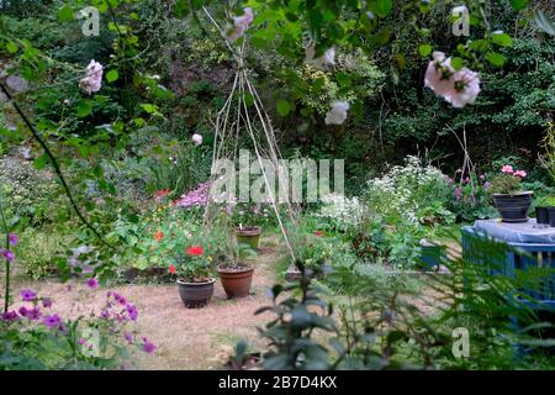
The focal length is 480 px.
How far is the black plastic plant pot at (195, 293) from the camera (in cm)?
361.7
